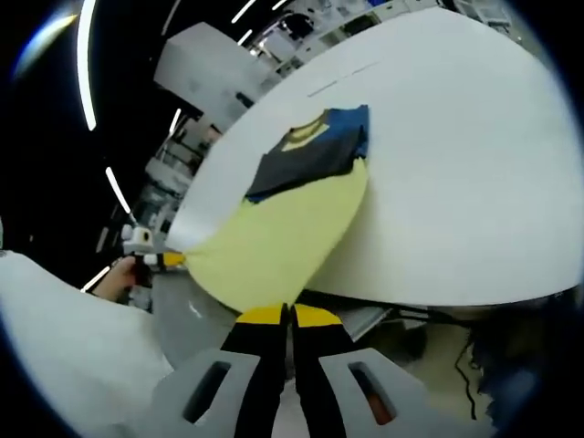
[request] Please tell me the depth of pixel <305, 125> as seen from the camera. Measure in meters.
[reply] 0.445
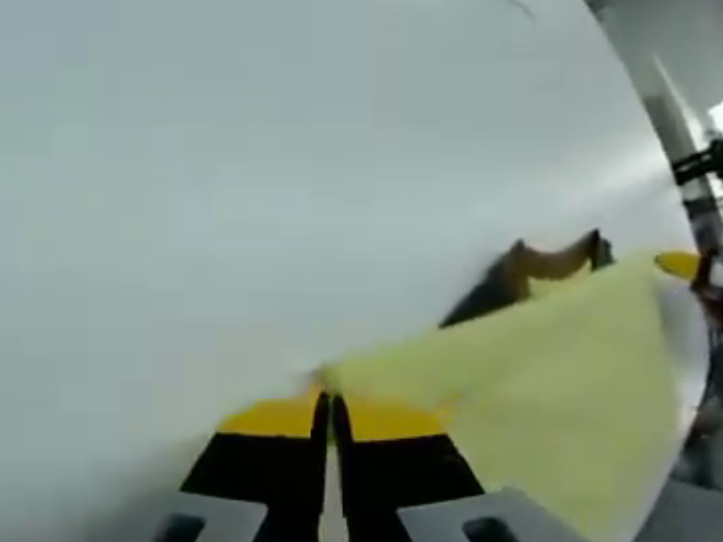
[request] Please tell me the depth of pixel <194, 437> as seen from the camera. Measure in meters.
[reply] 0.116
